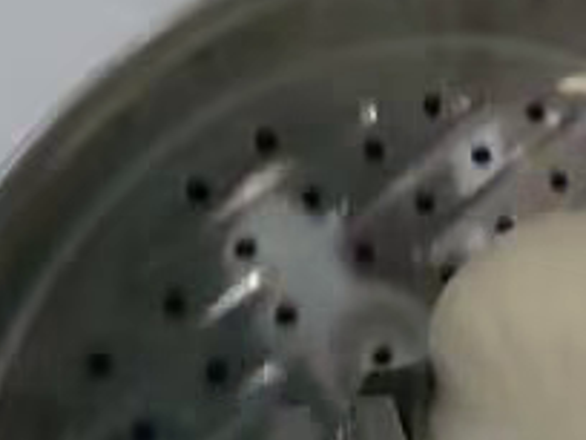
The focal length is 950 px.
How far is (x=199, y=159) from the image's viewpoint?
11.70 inches

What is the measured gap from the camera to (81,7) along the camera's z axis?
1.511 ft

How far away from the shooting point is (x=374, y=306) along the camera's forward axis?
294 millimetres

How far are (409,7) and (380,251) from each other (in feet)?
0.248

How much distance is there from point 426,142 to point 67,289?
0.374 ft

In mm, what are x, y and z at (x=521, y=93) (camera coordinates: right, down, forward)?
(76, -42, 309)

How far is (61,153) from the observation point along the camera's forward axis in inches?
9.14

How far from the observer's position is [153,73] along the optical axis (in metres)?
0.237

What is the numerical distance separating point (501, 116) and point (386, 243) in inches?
2.29

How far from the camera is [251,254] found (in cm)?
29.5

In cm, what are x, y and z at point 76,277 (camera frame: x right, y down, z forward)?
(-5.8, 1.6, 28.8)

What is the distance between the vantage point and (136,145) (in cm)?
28.5

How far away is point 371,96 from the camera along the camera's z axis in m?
0.306

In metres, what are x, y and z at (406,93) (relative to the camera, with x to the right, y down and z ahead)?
(0.037, -0.041, 0.308)

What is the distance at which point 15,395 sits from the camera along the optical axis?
0.279 meters
